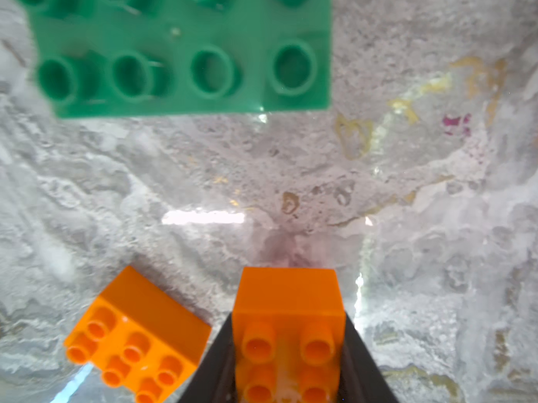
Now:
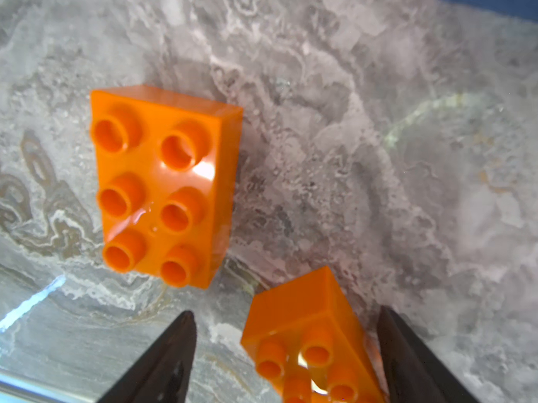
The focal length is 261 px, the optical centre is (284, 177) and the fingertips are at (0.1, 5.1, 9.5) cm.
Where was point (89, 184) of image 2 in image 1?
out of view
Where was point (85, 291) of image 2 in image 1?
[19, 364]
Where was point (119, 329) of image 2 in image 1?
[54, 388]
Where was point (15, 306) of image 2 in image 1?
out of view
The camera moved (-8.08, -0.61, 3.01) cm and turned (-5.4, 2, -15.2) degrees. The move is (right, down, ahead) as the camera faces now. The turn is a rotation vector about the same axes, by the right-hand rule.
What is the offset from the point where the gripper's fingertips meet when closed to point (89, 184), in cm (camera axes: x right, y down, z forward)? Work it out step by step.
Match in image 1: out of view, so can't triangulate
Depth by eye ~ 9.2 cm
Right of the camera = (x - centre x) * depth / focal length = (89 - 284) * 9.2 / 261 = -6.9 cm
Down from the camera = (y - centre y) * depth / focal length = (184 - 177) * 9.2 / 261 = 0.2 cm
From the fingertips = (right, down, depth) - fingertips = (-6.9, 0.2, 9.2) - (0.1, 5.1, 9.5) = (-7.0, -4.9, -0.3) cm
Between the fingers? no
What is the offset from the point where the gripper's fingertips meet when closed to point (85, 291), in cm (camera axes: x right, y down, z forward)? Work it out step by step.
Match in image 1: (19, 364)
Lens distortion: small
Corrected for the turn = (19, 364) rotated by (5.4, -2, 15.2) degrees = (-23, 261)
Disparity in x = -23 - 85 = -108 px
Pixels from centre = -23 - 284 = -307 px
Depth = (focal length * move right - pixels from centre * move ahead) / disparity = (261 * (-8.08) - (-307) * 3.01) / (-108) = (-2108.88 - (-924.07)) / (-108) = -1184.81 / (-108) = 11.0 cm
Right of the camera ~ -8.4 cm
Down from the camera ~ 4.5 cm
From the fingertips = (right, down, depth) - fingertips = (-8.4, 4.5, 11.0) - (0.1, 5.1, 9.5) = (-8.5, -0.6, 1.5) cm
Between the fingers? no
